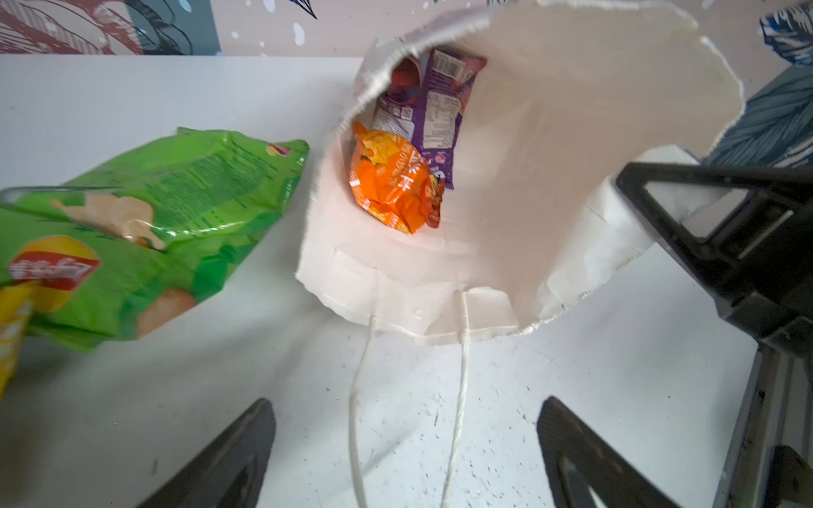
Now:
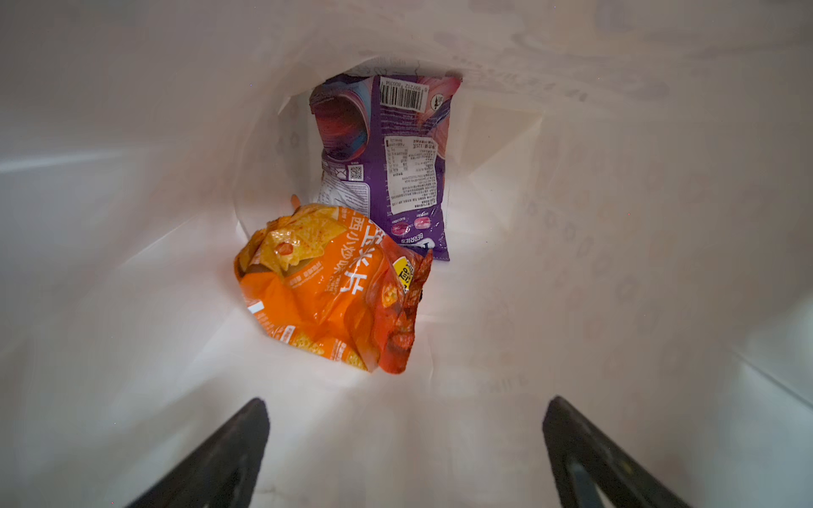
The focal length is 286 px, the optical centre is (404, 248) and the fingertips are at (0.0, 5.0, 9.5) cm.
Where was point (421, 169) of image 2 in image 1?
[446, 120]
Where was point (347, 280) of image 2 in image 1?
[402, 180]
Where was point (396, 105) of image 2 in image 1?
[441, 71]
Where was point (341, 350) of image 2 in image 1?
[396, 220]
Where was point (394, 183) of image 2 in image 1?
[428, 126]
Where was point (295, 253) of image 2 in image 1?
[374, 157]
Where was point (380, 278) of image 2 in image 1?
[424, 181]
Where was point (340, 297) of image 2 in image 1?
[397, 189]
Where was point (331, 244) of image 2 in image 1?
[391, 158]
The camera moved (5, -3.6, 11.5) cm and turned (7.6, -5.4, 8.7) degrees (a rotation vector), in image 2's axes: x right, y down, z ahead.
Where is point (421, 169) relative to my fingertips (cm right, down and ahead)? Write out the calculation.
Same point in image 1: (446, 120)
Lens distortion: small
Without the rotation = (446, 120) rotated by (-7.6, 5.4, -8.7) degrees = (455, 155)
Shift in x = 455 - 421 = 34 px
Pixels from centre = 455 - 404 = 51 px
Depth = (focal length × move right - pixels from centre × move ahead) / shift = (286 × 5 - 51 × 11.5) / 34 = (1430 - 586.5) / 34 = 843.5 / 34 = 24.8 cm
Right of the camera ≈ 1.5 cm
Down from the camera ≈ -6.4 cm
From the fingertips = (right, down, depth) - fingertips = (1.5, -6.4, 24.8) - (0.0, 5.0, 9.5) = (1.5, -11.4, 15.3) cm
Between the fingers? no
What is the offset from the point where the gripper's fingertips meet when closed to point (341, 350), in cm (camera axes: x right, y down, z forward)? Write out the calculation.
Same point in image 1: (396, 220)
Lens distortion: small, but non-square pixels can throw off triangulation
Estimated depth ≈ 17.8 cm
Right of the camera ≈ -3.9 cm
Down from the camera ≈ 5.9 cm
From the fingertips = (right, down, depth) - fingertips = (-3.9, 5.9, 17.8) - (0.0, 5.0, 9.5) = (-3.9, 0.9, 8.3) cm
Between the fingers? no
